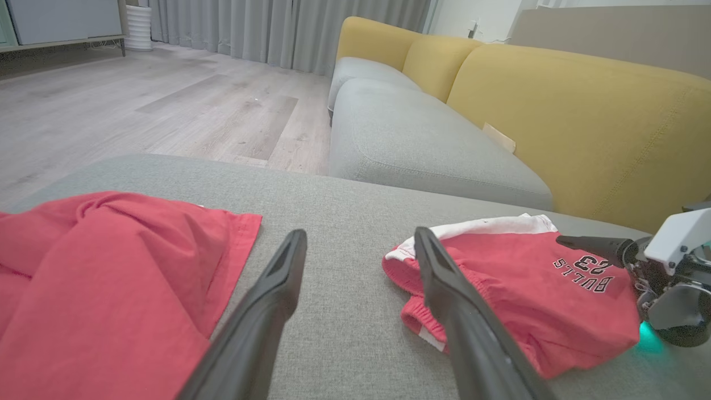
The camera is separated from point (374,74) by 184 centimetres.
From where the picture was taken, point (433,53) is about 184 centimetres away.
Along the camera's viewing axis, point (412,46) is 248 centimetres out.
